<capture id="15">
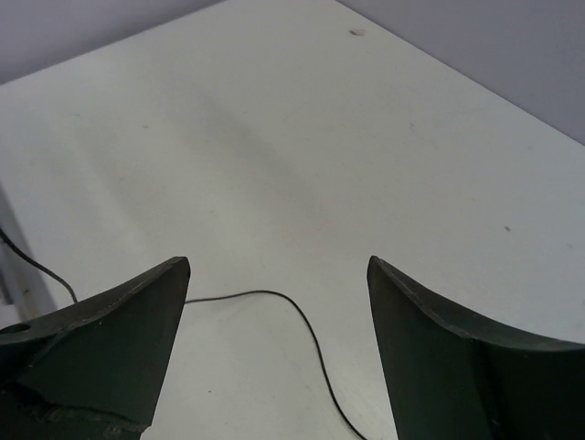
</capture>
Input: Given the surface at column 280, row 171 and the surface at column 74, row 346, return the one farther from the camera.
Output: the surface at column 280, row 171
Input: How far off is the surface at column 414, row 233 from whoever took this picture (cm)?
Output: 44.5 centimeters
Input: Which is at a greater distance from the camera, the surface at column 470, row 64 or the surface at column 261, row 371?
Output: the surface at column 470, row 64
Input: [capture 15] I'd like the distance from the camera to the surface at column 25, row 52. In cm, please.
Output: 62.1 centimeters
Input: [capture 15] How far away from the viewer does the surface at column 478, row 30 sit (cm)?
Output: 56.2 centimeters
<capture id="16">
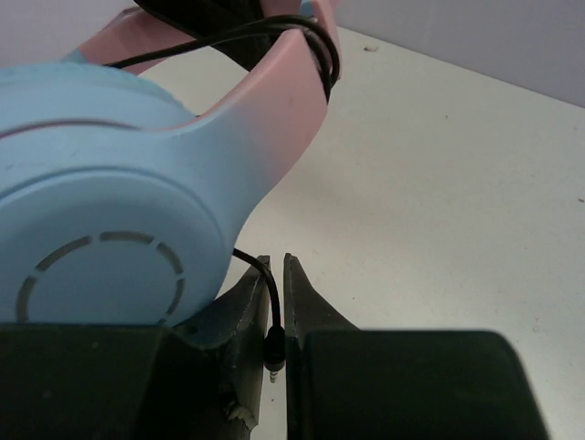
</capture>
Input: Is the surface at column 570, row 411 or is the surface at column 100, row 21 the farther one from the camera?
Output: the surface at column 100, row 21
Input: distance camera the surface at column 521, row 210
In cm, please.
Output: 38.9 centimeters
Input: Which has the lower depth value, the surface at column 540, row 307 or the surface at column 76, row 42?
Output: the surface at column 540, row 307
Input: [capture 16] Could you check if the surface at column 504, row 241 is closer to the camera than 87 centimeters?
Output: yes
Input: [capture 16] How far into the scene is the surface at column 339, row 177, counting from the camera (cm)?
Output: 43.5 centimeters
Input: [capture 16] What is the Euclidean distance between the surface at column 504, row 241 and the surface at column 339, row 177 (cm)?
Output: 19.1 centimeters
